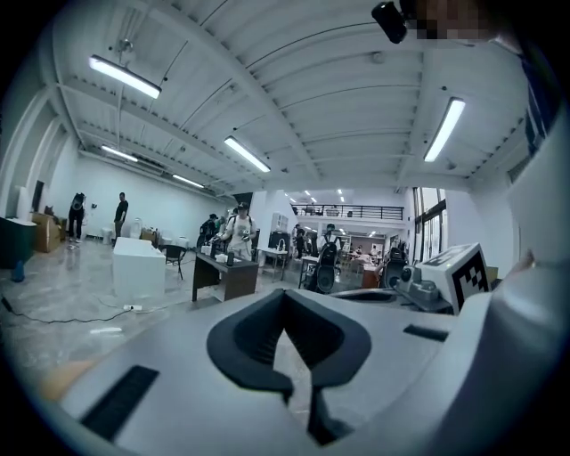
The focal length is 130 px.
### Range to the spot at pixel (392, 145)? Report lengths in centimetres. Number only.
174.0

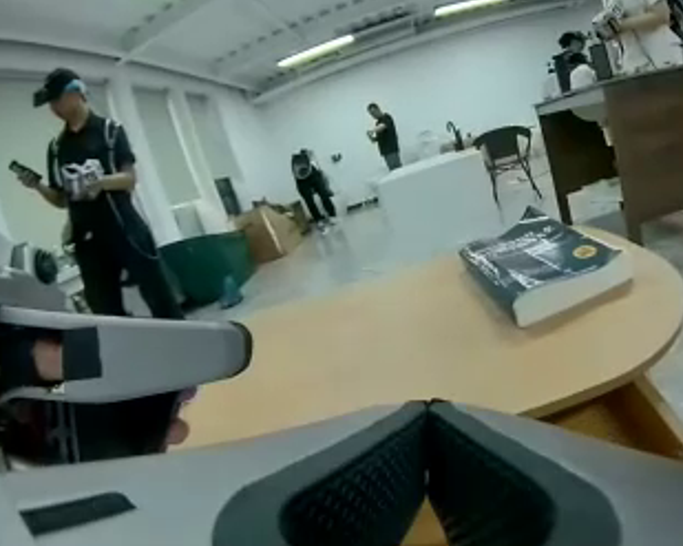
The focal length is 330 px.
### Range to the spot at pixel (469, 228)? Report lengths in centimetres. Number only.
212.0

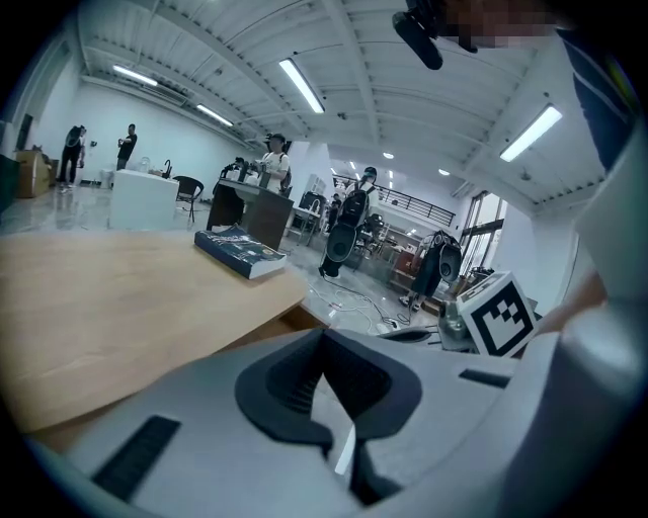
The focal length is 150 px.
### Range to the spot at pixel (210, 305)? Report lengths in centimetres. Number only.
22.4

